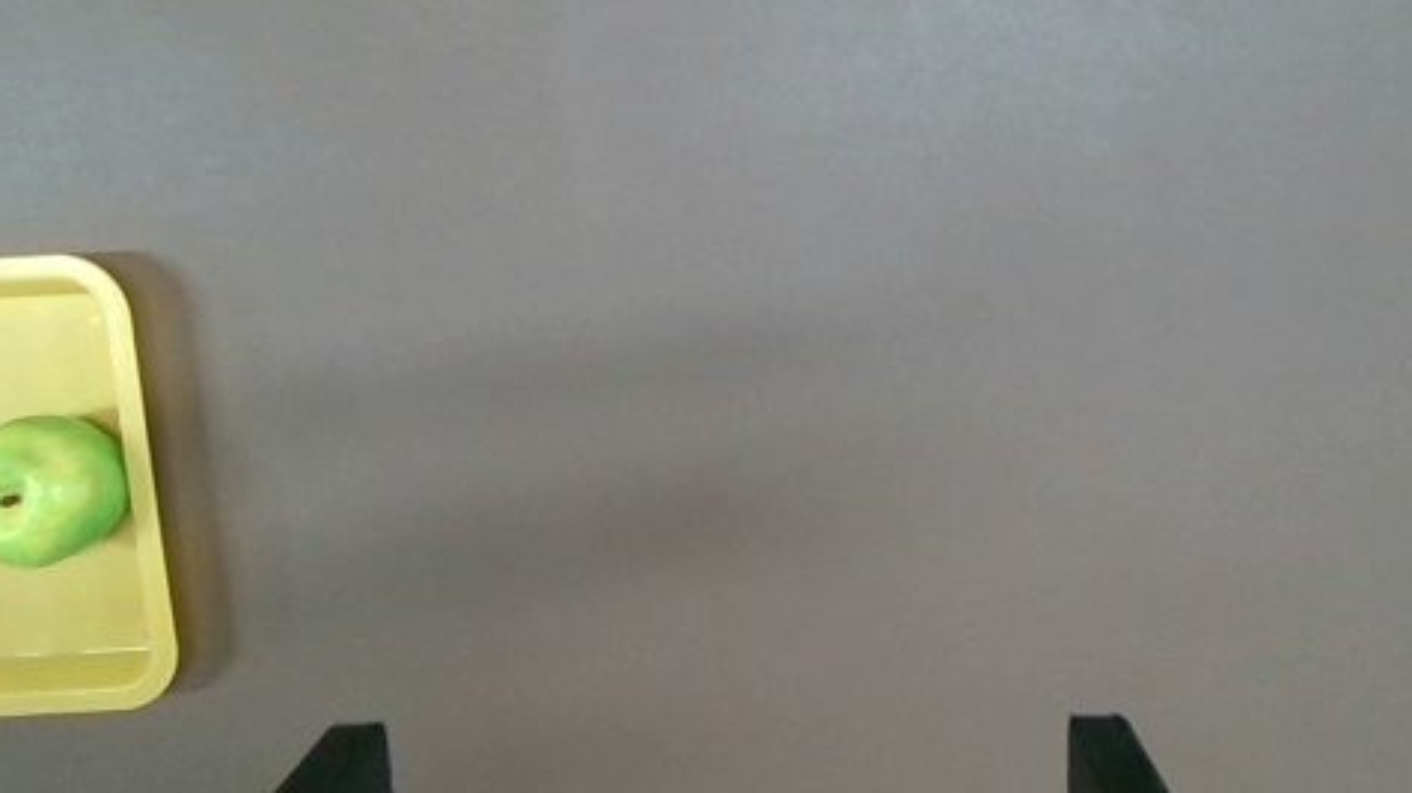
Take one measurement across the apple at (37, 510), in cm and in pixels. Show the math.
Actual size ~ 8.0 cm
Endpoints: (37, 417), (37, 565)
Size in the image = 565 - 417 = 148 px
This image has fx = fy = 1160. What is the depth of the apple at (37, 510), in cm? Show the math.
Depth = focal length * actual size / size in the image = 1160 * 8.0 / 148 = 62.7 cm
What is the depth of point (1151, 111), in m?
0.624
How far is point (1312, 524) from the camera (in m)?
0.657
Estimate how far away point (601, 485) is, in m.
0.662
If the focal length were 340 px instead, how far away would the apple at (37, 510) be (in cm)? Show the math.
Depth = focal length * actual size / size in the image = 340 * 8.0 / 148 = 18.4 cm
